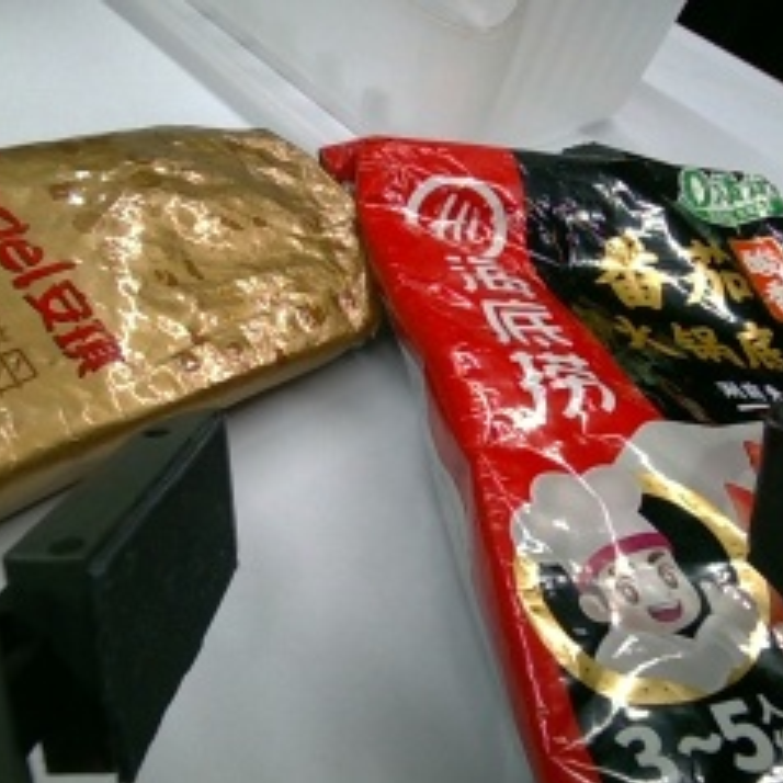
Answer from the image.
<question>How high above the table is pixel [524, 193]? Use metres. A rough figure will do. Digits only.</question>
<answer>0.03</answer>
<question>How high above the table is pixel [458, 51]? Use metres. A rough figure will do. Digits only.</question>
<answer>0.05</answer>
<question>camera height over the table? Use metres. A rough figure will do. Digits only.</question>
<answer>0.13</answer>
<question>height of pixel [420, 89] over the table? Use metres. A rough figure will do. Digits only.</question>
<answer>0.03</answer>
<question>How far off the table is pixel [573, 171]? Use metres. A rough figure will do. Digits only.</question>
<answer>0.03</answer>
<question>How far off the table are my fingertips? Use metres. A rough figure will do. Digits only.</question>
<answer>0.05</answer>
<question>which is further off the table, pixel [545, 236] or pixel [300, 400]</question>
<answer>pixel [545, 236]</answer>
